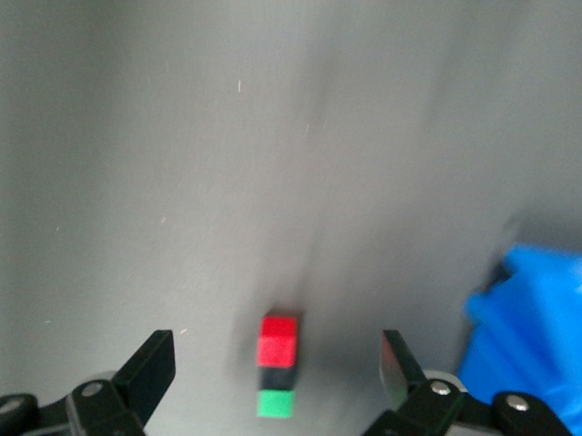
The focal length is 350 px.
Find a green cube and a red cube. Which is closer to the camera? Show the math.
Green cube: at (275, 403), depth ~ 39.0 cm
Red cube: at (277, 338), depth ~ 34.9 cm
Comparison: 34.9 < 39.0
Closer to the camera: red cube
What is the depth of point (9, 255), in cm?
35.6
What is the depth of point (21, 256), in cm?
35.6
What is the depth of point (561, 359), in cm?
25.5
